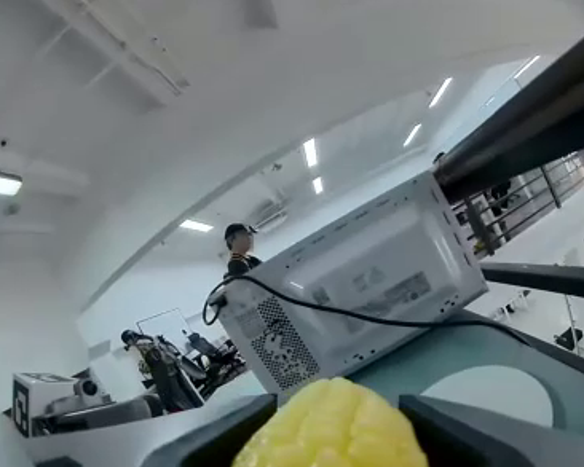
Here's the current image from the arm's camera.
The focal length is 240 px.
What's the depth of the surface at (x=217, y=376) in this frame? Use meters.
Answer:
Approximately 3.542 meters.
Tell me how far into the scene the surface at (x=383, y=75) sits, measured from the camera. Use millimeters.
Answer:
About 2270 millimeters.
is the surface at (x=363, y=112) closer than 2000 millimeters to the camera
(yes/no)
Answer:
No
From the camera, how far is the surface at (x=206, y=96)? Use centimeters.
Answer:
It's roughly 248.0 centimeters from the lens.
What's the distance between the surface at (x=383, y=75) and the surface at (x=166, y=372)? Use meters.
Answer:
About 3.756 meters.
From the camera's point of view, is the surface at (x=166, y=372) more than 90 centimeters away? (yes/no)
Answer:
Yes
